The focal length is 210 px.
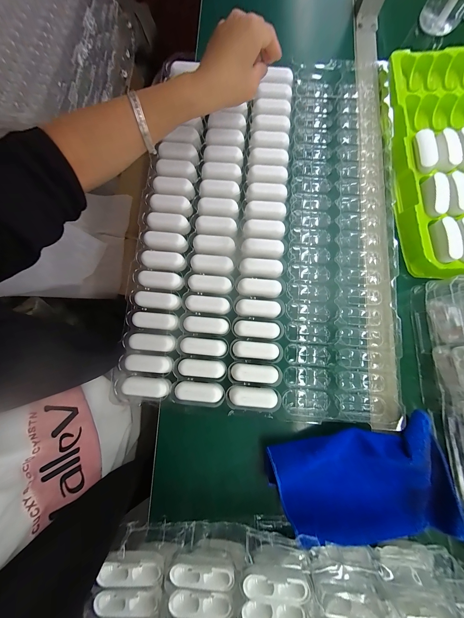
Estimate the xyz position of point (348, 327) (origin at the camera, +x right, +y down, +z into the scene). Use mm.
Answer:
(174, 28, 316)

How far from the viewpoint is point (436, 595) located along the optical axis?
0.771 ft

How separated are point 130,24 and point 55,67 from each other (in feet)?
1.512

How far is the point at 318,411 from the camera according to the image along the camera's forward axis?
300mm

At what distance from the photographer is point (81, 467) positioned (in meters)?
0.236

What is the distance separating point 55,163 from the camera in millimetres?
222

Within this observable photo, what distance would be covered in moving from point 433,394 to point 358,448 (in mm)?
135

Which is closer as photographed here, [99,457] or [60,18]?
[99,457]

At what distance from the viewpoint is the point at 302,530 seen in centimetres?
24.8

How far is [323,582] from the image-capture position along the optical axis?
23.8cm

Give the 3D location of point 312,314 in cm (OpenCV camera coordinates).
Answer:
(12.4, 0.9, 32.6)

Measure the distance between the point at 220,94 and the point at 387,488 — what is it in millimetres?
547

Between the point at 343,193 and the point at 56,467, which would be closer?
the point at 56,467

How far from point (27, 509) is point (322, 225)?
0.471 metres

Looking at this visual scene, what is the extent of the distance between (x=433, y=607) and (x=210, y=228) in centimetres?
52.6

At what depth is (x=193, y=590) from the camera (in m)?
0.223

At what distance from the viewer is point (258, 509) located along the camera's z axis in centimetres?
28.7

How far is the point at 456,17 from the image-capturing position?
0.381m

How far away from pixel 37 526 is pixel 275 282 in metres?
0.345

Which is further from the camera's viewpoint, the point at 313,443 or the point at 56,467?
the point at 313,443

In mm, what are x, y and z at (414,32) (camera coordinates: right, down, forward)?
(357, -540, 414)

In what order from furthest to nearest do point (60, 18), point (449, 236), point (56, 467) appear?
1. point (60, 18)
2. point (449, 236)
3. point (56, 467)

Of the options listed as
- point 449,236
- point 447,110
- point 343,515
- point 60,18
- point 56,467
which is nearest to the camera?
point 56,467
